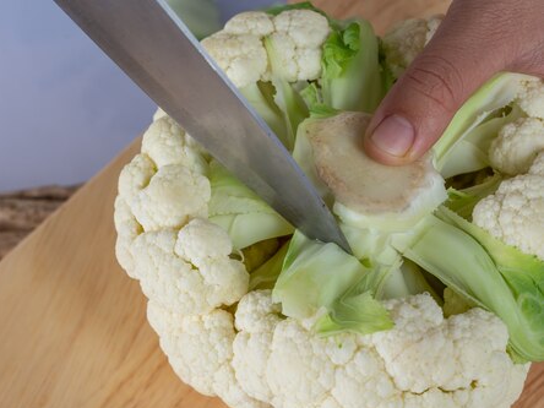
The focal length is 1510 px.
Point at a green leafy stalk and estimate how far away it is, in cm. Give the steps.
Position in the image: (330, 288)
Edges: (283, 261), (391, 324)
Span in pixels = √((391 - 283)² + (324 - 261)²) = 125 px
True span ≈ 5.1 cm
Distance from the camera = focal length × true span / span in pixels = 1510 × 5.1 / 125 = 61.6 cm
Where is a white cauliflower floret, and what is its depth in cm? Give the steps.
Position in the image: (382, 377)
Edges: (235, 373), (522, 382)
Span in pixels = √((522 - 235)² + (382 - 373)²) = 287 px
True span ≈ 11.8 cm
Distance from the camera = focal length × true span / span in pixels = 1510 × 11.8 / 287 = 62.1 cm
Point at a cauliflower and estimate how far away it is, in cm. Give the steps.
Position in the image: (320, 293)
Edges: (206, 47), (507, 407)
Span in pixels = √((507 - 206)² + (407 - 47)²) = 469 px
True span ≈ 19.8 cm
Distance from the camera = focal length × true span / span in pixels = 1510 × 19.8 / 469 = 63.7 cm
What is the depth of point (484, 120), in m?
0.674
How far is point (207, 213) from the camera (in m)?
0.656
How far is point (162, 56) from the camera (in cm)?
53.9
